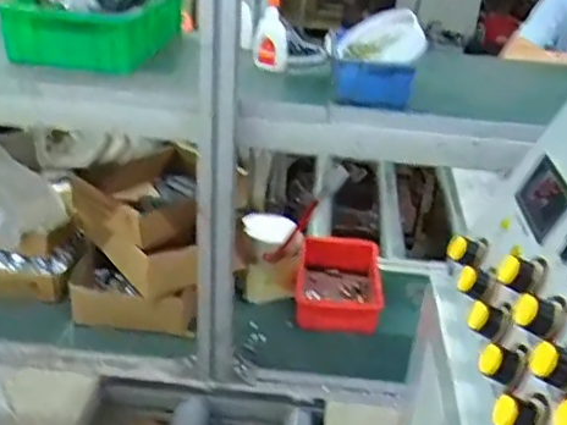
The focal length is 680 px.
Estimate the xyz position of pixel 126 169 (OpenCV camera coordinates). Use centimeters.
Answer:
(-25.3, -7.0, 110.3)

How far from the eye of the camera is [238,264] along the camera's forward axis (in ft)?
3.40

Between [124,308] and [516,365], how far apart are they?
0.69 meters

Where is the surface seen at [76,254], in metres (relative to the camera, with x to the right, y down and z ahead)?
(-0.331, 0.067, 1.096)

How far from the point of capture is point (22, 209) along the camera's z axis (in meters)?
1.05

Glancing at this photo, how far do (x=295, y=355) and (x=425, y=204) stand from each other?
3.161ft

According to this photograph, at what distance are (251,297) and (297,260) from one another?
0.09 m

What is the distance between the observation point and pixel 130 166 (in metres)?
1.10

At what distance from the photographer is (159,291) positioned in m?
0.97

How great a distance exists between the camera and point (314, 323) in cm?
103.7

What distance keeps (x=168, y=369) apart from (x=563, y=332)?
25.69 inches

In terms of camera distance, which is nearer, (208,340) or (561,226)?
(561,226)

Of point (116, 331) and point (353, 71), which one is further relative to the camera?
point (116, 331)

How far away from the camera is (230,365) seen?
3.013 ft

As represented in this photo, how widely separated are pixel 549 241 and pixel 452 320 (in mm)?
118

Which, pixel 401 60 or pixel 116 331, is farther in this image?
pixel 116 331

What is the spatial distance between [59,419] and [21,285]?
0.851ft

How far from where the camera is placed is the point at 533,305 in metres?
0.41

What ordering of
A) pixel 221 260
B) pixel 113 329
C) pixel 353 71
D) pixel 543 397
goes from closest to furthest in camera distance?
pixel 543 397 → pixel 353 71 → pixel 221 260 → pixel 113 329

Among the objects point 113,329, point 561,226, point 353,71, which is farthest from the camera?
point 113,329

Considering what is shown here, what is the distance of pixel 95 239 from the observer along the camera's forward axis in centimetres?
106.8

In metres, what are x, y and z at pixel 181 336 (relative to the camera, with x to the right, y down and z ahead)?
(-0.148, 0.180, 0.995)

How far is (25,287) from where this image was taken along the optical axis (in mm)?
1023
